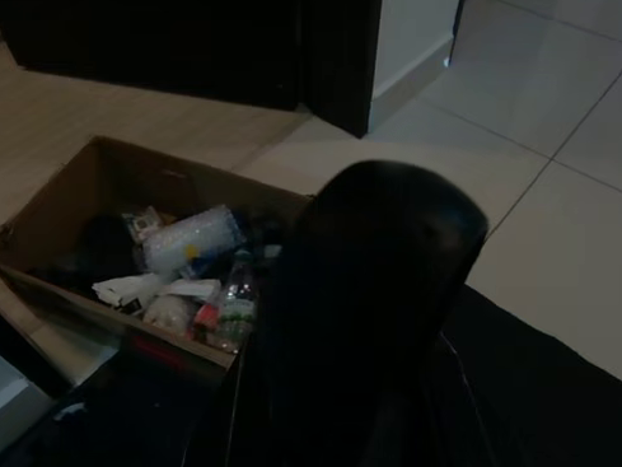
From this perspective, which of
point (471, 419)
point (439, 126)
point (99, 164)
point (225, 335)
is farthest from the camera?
point (439, 126)

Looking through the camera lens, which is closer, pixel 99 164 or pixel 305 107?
pixel 99 164

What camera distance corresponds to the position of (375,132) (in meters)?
1.134

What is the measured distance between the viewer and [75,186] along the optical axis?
87.5 cm

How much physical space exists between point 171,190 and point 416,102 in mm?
609

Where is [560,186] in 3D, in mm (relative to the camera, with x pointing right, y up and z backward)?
(486, 92, -1026)

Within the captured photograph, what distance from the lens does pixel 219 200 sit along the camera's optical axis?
0.867 m

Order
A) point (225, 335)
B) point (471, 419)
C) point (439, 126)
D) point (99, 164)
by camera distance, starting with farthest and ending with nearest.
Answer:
point (439, 126), point (99, 164), point (225, 335), point (471, 419)

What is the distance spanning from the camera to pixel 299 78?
113.5 cm

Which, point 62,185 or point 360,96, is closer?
point 62,185

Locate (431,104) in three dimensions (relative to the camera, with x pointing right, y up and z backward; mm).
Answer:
(273, 292, -1188)

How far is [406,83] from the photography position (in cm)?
116.0

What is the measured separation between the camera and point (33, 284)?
70.7cm

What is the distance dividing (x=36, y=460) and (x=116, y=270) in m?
0.295

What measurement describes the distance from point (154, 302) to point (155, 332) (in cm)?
14.0

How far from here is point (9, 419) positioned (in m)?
0.707

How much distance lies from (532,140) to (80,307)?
36.74 inches

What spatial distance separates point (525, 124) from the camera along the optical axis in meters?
1.140

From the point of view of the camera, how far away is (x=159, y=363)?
2.535 ft

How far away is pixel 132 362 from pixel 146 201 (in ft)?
1.017

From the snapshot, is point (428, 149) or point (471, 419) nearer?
point (471, 419)

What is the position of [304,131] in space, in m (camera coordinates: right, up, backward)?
(-0.017, 0.224, -1.143)

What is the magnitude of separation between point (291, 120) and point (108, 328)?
0.636m
